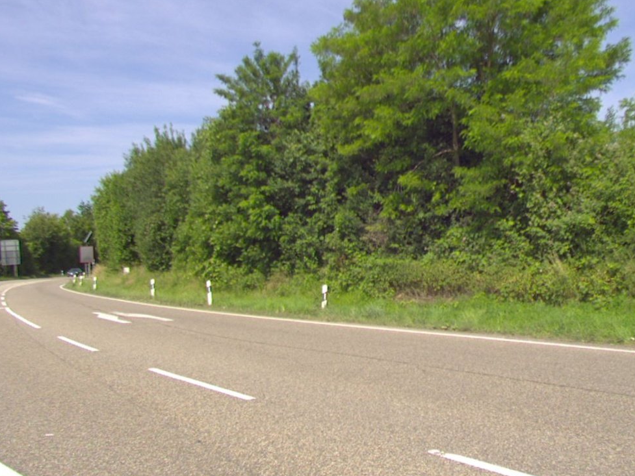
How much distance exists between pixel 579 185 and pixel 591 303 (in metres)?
3.65

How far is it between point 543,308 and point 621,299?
69.6 inches

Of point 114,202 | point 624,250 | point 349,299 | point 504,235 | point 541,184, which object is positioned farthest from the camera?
point 114,202

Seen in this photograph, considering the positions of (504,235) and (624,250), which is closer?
(624,250)

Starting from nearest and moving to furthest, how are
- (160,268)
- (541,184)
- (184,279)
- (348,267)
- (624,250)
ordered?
1. (624,250)
2. (541,184)
3. (348,267)
4. (184,279)
5. (160,268)

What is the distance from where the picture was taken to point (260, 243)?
29504mm

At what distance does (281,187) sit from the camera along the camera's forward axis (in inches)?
1023

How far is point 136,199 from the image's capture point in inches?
1783

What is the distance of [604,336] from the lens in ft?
38.3

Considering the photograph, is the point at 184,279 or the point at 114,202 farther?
the point at 114,202

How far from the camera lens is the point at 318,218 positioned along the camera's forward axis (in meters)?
24.5

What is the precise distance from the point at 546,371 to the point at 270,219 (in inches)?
729

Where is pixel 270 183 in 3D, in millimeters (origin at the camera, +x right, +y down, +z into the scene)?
(-1863, -2146, 26565)

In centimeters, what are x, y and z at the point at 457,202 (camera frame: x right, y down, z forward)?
(441, -110, 2014)

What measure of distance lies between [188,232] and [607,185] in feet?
79.6

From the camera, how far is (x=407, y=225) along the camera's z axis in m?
21.2

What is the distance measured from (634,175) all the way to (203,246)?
74.9 feet

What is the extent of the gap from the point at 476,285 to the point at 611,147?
198 inches

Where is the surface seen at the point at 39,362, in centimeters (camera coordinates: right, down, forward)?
(-452, 200, 1098)

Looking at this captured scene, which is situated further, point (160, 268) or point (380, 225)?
point (160, 268)

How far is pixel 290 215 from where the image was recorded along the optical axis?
26382 millimetres

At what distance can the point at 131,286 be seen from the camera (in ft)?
152

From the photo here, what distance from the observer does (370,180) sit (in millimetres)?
22348
